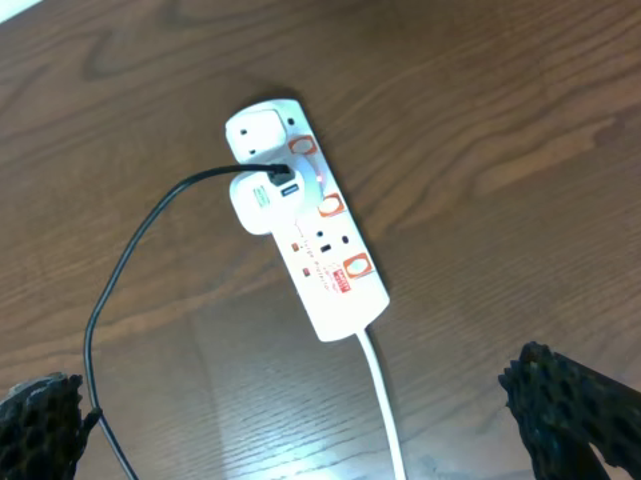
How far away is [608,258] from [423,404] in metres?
0.188

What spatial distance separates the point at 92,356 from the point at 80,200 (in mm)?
149

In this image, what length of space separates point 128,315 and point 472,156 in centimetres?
33.5

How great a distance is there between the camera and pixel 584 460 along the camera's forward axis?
0.075m

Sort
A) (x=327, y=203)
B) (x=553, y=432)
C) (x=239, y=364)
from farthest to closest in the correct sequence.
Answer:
1. (x=239, y=364)
2. (x=327, y=203)
3. (x=553, y=432)

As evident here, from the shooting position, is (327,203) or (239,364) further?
(239,364)

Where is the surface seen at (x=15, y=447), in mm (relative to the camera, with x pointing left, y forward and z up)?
(50, 66, -34)

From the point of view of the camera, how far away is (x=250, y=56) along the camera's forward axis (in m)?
0.390

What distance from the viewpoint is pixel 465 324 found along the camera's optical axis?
0.370m

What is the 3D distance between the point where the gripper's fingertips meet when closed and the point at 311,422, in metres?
0.305

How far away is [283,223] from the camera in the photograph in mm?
336

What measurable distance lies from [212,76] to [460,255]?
27.1cm

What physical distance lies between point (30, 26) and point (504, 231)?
0.490m

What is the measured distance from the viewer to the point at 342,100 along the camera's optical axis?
0.384 m

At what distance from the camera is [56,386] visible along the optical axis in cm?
7.9

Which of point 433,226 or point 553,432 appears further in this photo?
point 433,226

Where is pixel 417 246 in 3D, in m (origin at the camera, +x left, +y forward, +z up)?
(-0.080, 0.375, -0.005)

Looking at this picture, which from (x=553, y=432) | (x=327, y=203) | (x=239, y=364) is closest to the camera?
(x=553, y=432)

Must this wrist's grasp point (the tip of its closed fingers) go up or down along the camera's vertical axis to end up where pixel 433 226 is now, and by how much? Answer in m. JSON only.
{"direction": "up", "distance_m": 0.046}

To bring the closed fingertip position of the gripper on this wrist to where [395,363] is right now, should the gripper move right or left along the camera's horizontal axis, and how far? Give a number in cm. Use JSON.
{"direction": "right", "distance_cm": 7.2}

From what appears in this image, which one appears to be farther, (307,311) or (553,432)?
(307,311)

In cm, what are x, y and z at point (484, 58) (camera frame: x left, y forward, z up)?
(-13.7, 37.8, 15.4)

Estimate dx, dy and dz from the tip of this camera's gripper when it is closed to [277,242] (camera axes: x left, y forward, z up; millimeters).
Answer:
(27, 265, 33)

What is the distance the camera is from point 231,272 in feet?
1.259

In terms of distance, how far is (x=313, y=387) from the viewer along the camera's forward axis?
1.231 ft

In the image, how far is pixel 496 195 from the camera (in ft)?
1.222

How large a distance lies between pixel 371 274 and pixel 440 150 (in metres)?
0.122
